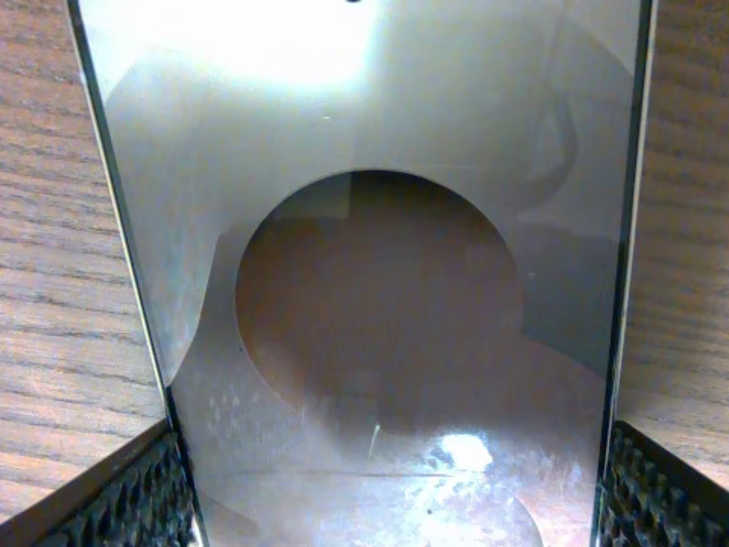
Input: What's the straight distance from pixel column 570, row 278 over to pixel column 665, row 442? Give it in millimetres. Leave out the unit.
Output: 46
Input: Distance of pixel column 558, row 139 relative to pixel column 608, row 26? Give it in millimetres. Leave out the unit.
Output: 15
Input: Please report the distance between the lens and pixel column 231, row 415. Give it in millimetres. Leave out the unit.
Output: 88
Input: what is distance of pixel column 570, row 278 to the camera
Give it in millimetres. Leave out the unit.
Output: 74
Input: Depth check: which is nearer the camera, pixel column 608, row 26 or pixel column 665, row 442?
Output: pixel column 608, row 26
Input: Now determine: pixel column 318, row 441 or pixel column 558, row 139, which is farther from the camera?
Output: pixel column 318, row 441
